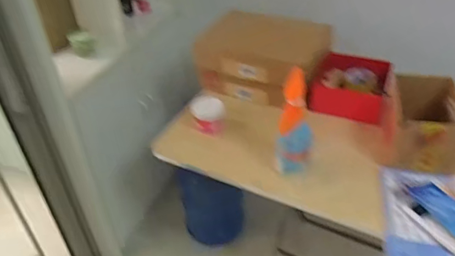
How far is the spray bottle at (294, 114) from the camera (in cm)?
101.4
